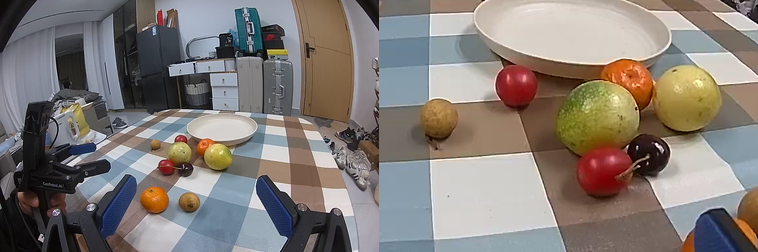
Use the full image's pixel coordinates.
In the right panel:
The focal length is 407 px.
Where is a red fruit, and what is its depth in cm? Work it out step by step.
Location: (516, 87)
Edge pixels: (500, 71), (531, 99)
Size in pixels = sqrt((531 - 500)^2 + (99 - 71)^2) = 42 px
Actual size: about 3.1 cm
Distance = focal length * actual size / size in pixels = 407 * 3.1 / 42 = 30.0 cm
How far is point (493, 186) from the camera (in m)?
0.232
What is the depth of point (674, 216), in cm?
21.4
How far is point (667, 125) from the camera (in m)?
0.279
